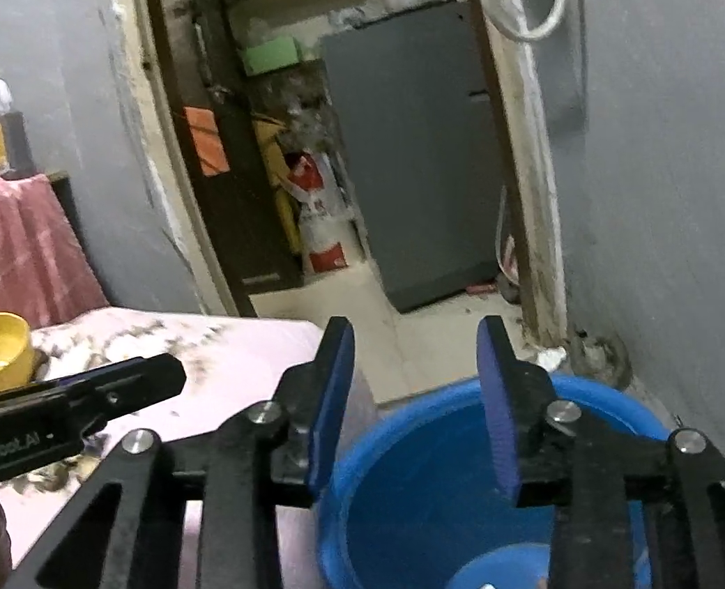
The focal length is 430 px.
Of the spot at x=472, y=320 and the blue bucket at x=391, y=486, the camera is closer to the blue bucket at x=391, y=486.
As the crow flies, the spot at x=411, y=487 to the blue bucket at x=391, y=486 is 0.030 meters.
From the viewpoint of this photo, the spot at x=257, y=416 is 0.080 meters away.
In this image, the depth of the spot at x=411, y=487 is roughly 0.393 meters.
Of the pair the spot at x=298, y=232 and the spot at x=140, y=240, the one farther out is the spot at x=298, y=232.
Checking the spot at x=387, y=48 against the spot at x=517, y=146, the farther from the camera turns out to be the spot at x=387, y=48.
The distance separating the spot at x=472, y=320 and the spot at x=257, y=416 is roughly 1.175 meters.
